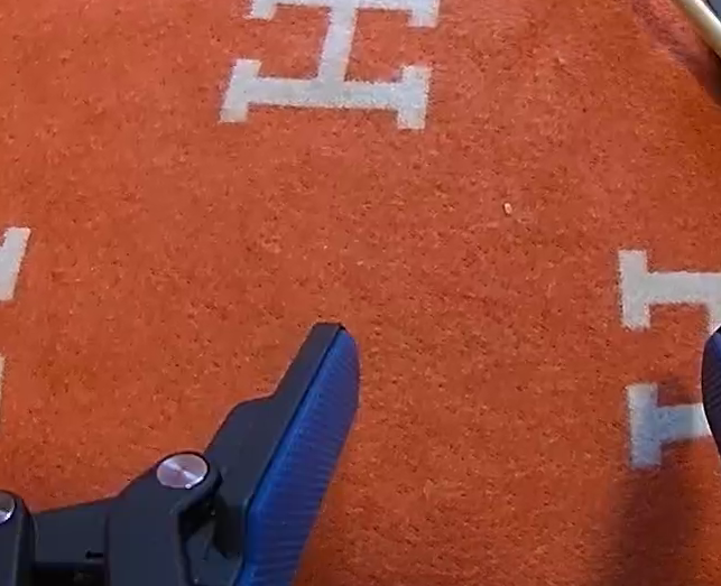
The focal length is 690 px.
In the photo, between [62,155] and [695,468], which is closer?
[695,468]

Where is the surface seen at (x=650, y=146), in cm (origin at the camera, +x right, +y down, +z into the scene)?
(6.5, -3.2, 14.3)

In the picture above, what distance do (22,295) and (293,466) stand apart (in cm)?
8.1

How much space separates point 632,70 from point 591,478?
0.096 metres

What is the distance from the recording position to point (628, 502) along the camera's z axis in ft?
0.404

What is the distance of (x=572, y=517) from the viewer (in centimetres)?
12.3

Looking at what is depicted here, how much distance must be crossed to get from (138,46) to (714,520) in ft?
0.543

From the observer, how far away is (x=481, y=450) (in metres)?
0.127

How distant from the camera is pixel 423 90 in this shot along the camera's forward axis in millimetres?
149

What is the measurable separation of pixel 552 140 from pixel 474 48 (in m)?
0.029

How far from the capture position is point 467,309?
135mm

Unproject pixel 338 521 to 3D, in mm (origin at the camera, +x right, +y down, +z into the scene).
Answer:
(-6, 43, 125)

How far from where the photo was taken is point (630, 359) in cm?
13.1

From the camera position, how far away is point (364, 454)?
0.421 feet

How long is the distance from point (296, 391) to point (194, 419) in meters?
0.037

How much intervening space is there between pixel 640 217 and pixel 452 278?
43 mm

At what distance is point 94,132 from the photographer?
14.8 centimetres

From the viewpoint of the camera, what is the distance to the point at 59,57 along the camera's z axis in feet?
0.507

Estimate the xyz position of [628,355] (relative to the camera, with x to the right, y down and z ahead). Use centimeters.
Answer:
(5.3, 1.4, 13.1)

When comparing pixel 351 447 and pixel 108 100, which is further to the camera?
pixel 108 100
